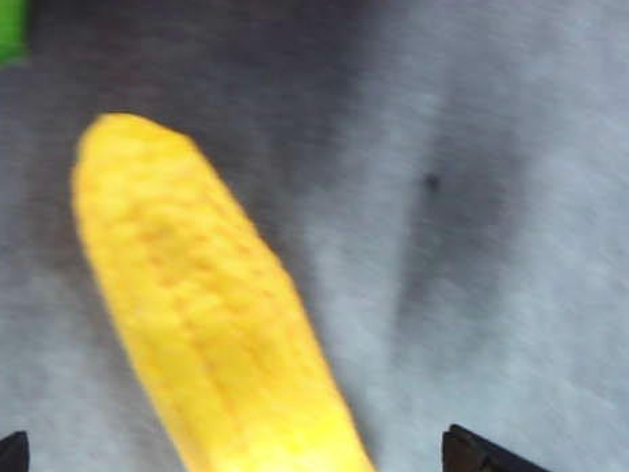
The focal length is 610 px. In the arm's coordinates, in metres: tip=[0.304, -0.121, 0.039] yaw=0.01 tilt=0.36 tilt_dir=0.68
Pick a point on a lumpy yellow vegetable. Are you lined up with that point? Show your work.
Lumpy yellow vegetable: pixel (241, 446)
Spot straight below the gripper: (237, 448)
Gap right in the picture ≈ -0.002 m
Gap up in the picture ≈ 0.004 m
Picture right, in the arm's axes = (cos(yaw), sin(yaw)) = (cos(0.01), sin(0.01)) = (1.000, 0.010)
Picture up, in the arm's axes = (-sin(yaw), cos(yaw)) = (-0.010, 1.000)
Move = gap right · picture right + gap up · picture up = -0.002 · (1.000, 0.010) + 0.004 · (-0.010, 1.000) = (-0.002, 0.004) m
Goal = tip + move = (0.304, -0.121) + (-0.002, 0.004) = (0.302, -0.117) m
Distance to move = √((-0.002)² + 0.004²) = 0.004 m
Lined up (within 0.02 m)? 0.004 < 0.02, so yes
